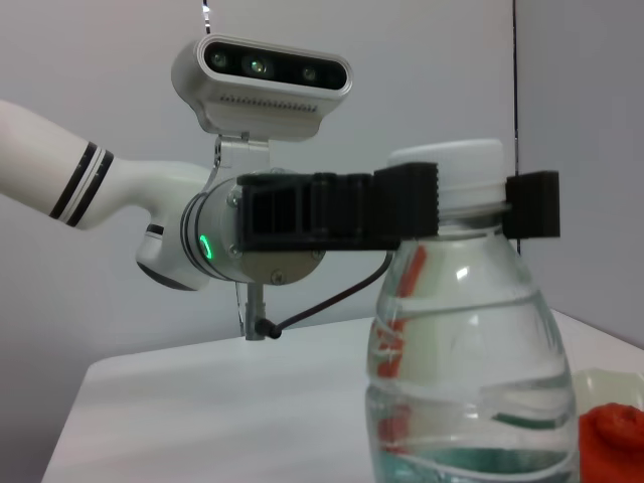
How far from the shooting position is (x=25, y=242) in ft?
2.402

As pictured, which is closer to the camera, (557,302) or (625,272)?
(625,272)

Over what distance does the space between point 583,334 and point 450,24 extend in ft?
1.420

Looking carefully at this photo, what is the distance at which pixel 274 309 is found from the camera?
0.832 metres

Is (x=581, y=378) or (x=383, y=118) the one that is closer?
(x=581, y=378)

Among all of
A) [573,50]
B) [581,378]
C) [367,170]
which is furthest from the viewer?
[367,170]

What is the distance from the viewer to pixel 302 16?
2.554 ft

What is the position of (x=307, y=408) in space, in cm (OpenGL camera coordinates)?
(-2.0, -15.8, -58.3)

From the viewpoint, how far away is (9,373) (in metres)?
0.749

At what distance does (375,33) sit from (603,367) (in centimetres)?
48.8

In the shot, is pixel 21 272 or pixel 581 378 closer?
pixel 581 378

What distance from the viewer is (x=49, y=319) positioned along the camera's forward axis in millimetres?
752

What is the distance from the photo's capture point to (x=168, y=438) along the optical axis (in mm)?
547

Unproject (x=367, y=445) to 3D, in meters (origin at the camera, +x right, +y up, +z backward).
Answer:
(0.032, -0.169, -0.510)

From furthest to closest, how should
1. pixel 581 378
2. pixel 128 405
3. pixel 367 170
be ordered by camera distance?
pixel 367 170 → pixel 128 405 → pixel 581 378

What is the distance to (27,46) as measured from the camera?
28.09 inches

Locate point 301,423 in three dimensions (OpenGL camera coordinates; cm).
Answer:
(-2.5, -16.4, -55.6)

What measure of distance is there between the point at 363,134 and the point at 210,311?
0.313m

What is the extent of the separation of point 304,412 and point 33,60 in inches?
20.11

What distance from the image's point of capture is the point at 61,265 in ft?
2.455

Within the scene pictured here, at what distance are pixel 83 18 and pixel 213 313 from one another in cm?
39.3

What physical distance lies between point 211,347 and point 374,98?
38.8 centimetres

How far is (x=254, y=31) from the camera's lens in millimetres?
770
